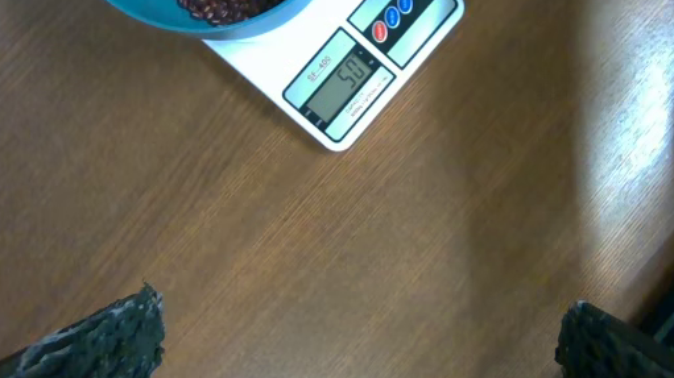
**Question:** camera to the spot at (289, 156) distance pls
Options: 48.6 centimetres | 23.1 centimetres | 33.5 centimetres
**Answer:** 33.5 centimetres

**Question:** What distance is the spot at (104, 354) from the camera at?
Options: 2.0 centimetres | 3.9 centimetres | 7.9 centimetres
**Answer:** 7.9 centimetres

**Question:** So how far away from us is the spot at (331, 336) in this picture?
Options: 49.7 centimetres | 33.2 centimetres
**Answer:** 33.2 centimetres

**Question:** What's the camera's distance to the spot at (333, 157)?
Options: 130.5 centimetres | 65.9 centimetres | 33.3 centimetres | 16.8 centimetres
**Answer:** 33.3 centimetres

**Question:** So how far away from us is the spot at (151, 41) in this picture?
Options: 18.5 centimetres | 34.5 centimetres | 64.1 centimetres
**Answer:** 34.5 centimetres

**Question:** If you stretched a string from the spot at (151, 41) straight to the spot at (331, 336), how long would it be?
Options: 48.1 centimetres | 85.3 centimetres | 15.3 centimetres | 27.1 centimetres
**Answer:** 27.1 centimetres

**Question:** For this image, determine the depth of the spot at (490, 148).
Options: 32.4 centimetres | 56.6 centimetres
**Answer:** 32.4 centimetres

